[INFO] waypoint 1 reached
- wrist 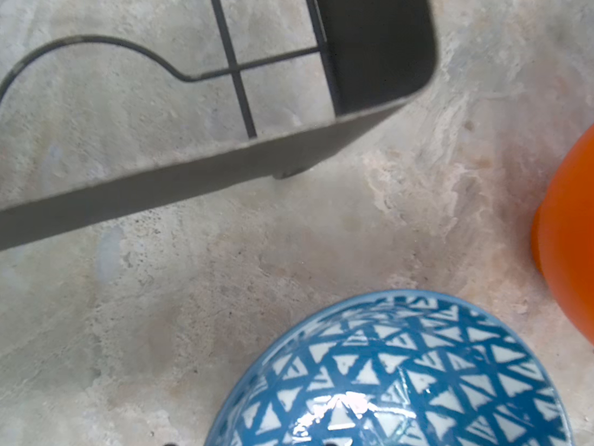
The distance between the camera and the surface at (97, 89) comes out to 0.133 m.
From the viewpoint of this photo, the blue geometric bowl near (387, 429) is 0.149 m away.
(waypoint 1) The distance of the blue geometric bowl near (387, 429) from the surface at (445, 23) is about 0.169 m.
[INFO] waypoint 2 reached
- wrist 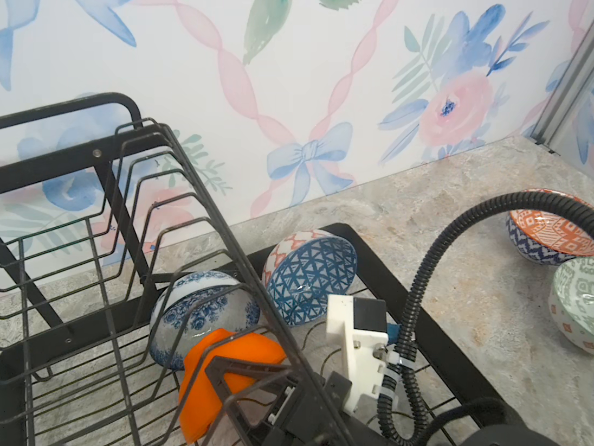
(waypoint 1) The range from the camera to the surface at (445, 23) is 0.183 m.
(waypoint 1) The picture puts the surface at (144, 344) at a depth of 0.133 m.
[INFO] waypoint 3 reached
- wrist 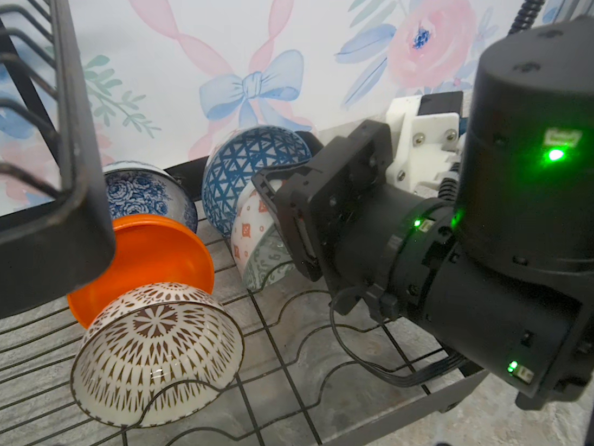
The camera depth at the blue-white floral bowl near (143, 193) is 0.351 m.
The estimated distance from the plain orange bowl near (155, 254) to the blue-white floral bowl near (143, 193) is 0.089 m.
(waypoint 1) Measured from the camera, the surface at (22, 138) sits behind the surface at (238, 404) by 0.030 m.
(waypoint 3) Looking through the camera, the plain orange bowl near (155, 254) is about 0.286 m away.
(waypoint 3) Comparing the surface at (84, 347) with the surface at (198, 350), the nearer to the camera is the surface at (84, 347).
